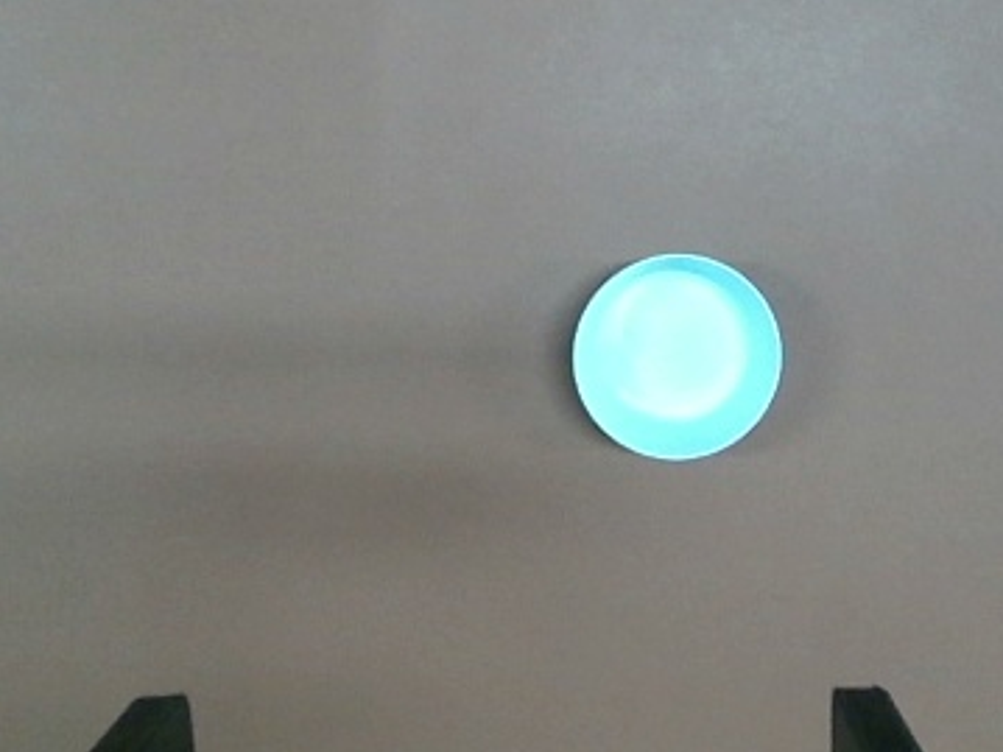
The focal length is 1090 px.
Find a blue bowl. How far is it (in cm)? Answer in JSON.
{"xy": [674, 345], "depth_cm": 64.9}
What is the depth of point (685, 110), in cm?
64.5
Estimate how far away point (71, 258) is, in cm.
66.3
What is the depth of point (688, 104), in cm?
64.4
